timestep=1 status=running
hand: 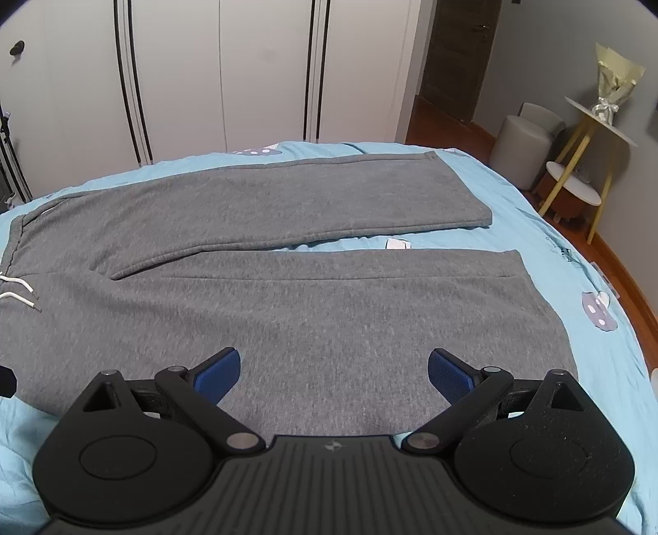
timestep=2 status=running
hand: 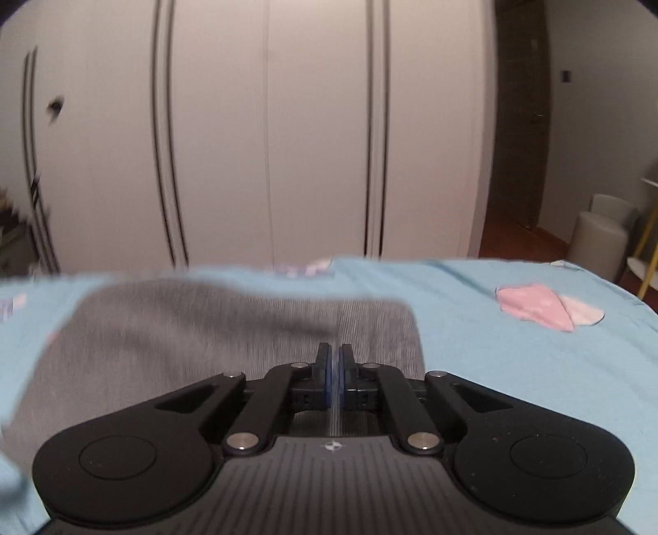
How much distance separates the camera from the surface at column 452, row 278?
The depth is 16.2 inches.
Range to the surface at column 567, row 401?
Depth: 8.2 inches.
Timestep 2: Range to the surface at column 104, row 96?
The surface at column 104, row 96 sits about 34.0 inches away.
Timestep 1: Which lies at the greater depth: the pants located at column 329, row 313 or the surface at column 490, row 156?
The surface at column 490, row 156 is the more distant one.
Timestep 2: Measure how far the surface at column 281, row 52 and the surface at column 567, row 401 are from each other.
~48.3 inches
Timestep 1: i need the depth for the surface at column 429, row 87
92.2 inches, roughly.
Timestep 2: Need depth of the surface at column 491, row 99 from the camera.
About 39.0 inches.
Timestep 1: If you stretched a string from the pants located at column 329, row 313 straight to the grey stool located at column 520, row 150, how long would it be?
About 66.1 inches.
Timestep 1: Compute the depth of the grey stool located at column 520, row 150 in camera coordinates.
Its depth is about 54.8 inches.
